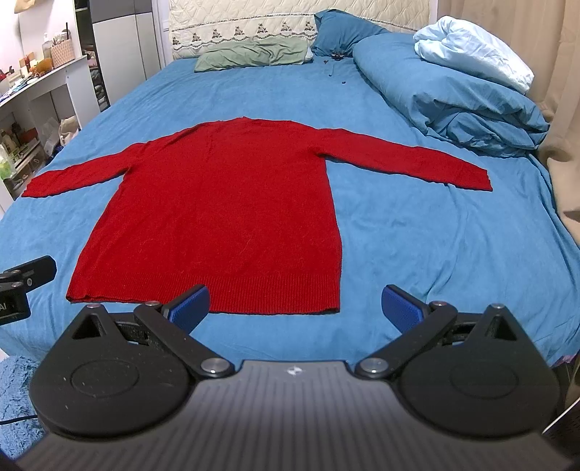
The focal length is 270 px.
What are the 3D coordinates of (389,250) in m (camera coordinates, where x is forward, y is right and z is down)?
(0.382, 0.141, 0.033)

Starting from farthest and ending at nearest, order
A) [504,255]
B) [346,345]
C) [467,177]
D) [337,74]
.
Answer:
[337,74], [467,177], [504,255], [346,345]

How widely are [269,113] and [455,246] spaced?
632 mm

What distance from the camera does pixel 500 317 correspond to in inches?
2.71

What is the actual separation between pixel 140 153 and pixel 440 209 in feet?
2.25

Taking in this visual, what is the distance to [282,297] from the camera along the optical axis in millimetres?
315

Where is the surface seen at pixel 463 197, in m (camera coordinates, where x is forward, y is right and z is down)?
(0.478, 0.352, -0.064)

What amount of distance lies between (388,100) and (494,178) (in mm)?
475

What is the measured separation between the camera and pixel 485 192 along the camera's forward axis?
488mm

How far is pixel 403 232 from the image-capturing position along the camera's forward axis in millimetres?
409

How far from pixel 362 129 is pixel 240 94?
1.641ft

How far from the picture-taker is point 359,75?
46.32 inches

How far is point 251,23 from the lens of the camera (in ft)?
4.50

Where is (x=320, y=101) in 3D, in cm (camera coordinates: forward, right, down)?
(85.3, 9.3, -43.7)

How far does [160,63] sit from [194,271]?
6.851 feet

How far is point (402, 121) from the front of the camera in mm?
732

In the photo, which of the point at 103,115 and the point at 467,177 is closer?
the point at 467,177

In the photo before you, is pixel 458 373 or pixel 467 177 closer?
pixel 458 373

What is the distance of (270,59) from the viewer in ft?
4.13

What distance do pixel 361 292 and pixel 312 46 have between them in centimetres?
167.9

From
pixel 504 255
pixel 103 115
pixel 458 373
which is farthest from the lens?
pixel 103 115

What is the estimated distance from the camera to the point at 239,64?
126.3cm

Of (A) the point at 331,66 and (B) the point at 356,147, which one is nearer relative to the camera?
(B) the point at 356,147
